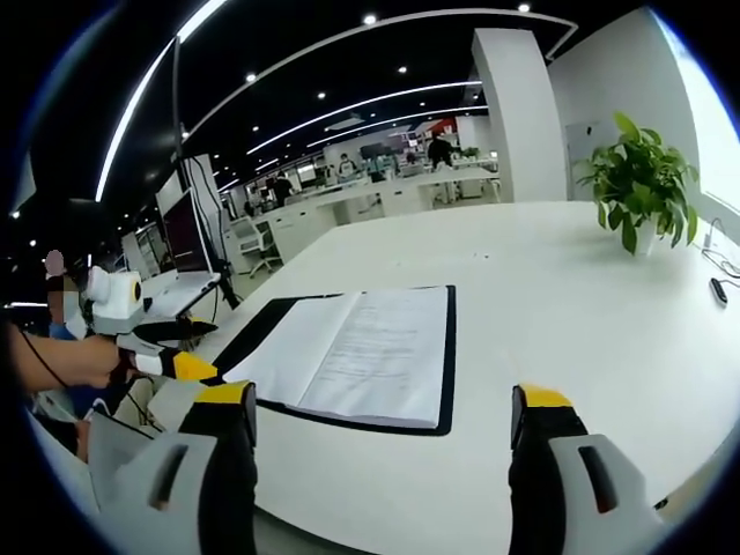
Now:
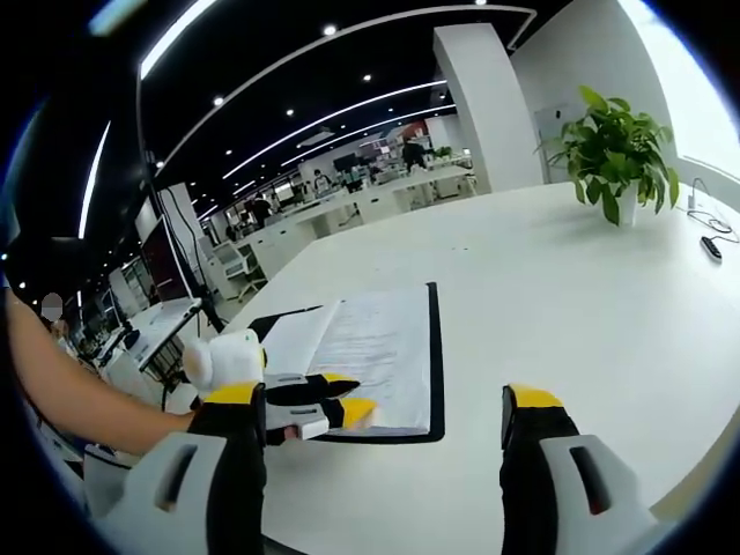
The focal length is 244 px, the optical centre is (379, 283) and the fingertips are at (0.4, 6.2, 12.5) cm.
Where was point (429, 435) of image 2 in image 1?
[437, 429]
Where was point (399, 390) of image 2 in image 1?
[413, 384]
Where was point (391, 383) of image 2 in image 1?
[406, 377]
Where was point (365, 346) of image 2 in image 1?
[383, 339]
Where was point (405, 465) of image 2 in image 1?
[412, 454]
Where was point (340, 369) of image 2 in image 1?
[357, 358]
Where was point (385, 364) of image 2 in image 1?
[401, 358]
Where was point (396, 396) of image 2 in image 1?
[409, 389]
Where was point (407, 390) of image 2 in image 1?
[420, 385]
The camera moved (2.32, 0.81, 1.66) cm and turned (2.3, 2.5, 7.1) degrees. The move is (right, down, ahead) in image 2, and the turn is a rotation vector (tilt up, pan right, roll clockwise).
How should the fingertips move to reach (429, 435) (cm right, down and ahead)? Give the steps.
Match in image 1: (437, 429)
Lens distortion: too large to triangulate
Estimated depth ≈ 21.0 cm
Right of the camera ≈ 5.1 cm
Down from the camera ≈ 15.5 cm
Offset = (right, down, depth) - fingertips = (5.1, 15.5, 21.0) - (0.4, 6.2, 12.5) = (4.7, 9.3, 8.5) cm
Is that point where the fingertips would close? no
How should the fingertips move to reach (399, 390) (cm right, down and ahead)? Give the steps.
Match in image 1: (413, 384)
Lens distortion: too large to triangulate
Estimated depth ≈ 26.3 cm
Right of the camera ≈ 2.3 cm
Down from the camera ≈ 12.4 cm
Offset = (right, down, depth) - fingertips = (2.3, 12.4, 26.3) - (0.4, 6.2, 12.5) = (1.9, 6.2, 13.8) cm
Is that point where the fingertips would close? no
